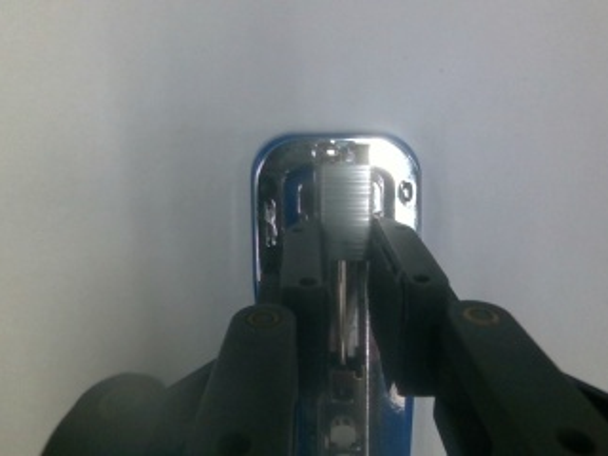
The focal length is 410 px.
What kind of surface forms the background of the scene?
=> A plain, pale grey or white surface.
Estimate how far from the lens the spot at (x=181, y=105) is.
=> 14.7 centimeters.
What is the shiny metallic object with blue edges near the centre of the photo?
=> It appears to be a stapler, seen from above.
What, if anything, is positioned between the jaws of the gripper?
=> A pale, ridged strip resembling a row of staples is positioned between the tips of the jaws.
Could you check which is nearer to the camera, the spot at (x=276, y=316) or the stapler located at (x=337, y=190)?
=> The spot at (x=276, y=316).
